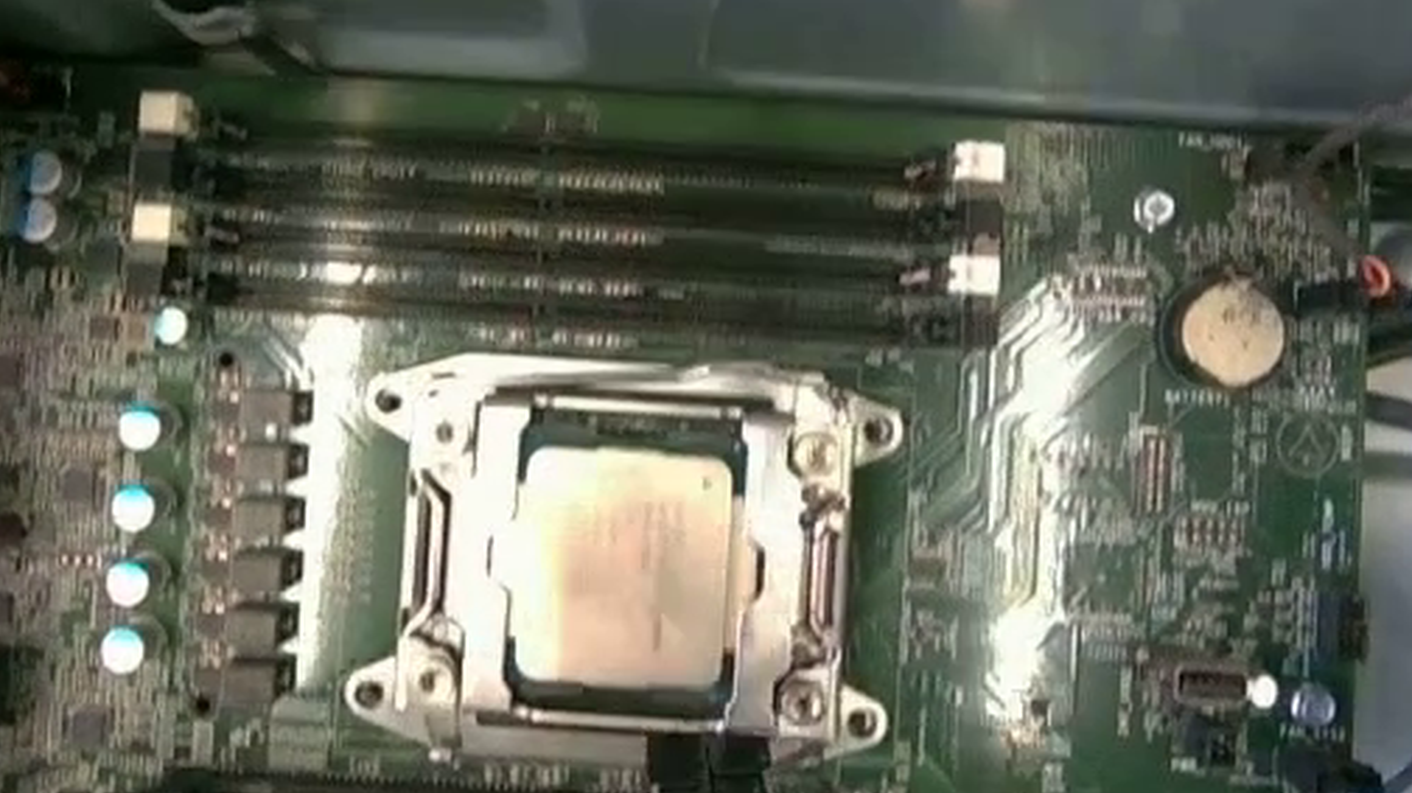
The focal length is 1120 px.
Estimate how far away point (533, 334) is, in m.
0.21
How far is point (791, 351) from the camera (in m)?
0.21
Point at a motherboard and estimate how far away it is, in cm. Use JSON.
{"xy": [270, 472], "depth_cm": 20.6}
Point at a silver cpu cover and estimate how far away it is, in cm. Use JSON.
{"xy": [626, 528], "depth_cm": 20.5}
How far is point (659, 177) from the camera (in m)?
0.21
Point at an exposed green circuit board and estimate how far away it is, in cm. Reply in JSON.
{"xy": [1094, 525], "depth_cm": 21.4}
